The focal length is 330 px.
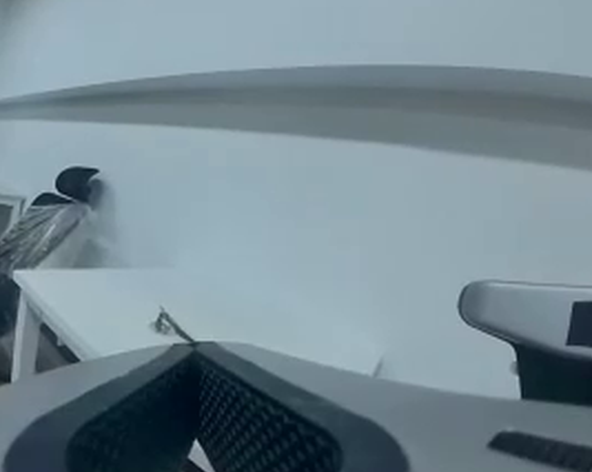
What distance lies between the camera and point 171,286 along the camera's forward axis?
1016 millimetres

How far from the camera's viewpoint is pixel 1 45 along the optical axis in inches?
84.06

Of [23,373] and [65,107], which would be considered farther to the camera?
[65,107]

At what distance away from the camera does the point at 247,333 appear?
84.5 cm

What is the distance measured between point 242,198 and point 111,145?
84.9 centimetres

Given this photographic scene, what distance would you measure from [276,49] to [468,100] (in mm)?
550

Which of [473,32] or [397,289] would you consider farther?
[397,289]

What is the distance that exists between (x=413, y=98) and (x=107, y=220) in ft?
4.499

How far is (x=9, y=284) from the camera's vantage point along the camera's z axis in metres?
1.058

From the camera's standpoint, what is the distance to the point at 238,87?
1.110 meters

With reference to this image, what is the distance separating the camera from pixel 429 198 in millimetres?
890

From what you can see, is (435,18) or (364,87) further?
(364,87)

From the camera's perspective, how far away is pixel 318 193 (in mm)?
1013

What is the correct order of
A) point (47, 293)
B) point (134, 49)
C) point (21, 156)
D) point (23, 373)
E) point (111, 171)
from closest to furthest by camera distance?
1. point (47, 293)
2. point (23, 373)
3. point (134, 49)
4. point (111, 171)
5. point (21, 156)

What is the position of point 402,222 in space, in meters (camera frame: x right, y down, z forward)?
(0.282, -0.031, 0.920)

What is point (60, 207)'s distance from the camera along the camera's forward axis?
1.296m

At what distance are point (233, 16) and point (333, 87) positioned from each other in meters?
0.417

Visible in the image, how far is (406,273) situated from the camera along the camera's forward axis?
0.915m

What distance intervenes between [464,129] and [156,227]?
3.689 ft

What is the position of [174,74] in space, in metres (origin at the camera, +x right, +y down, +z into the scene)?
(-0.421, -0.590, 1.066)

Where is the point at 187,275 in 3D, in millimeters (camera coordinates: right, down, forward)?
(-386, 154, 1183)

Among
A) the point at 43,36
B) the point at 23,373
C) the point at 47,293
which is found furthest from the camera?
the point at 43,36

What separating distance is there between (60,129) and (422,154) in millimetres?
2015
